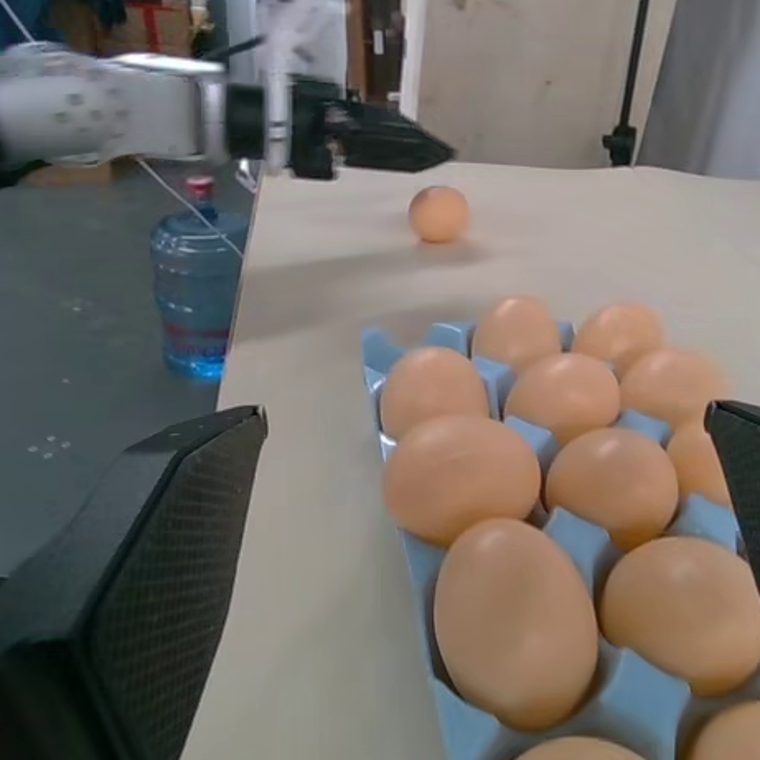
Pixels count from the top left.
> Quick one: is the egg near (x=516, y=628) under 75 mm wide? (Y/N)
Y
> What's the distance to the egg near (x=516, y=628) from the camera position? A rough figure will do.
154 mm
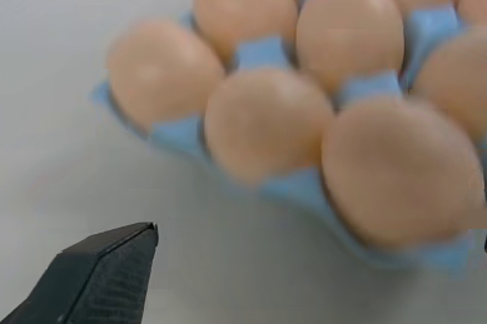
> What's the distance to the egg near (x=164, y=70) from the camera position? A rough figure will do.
161 mm
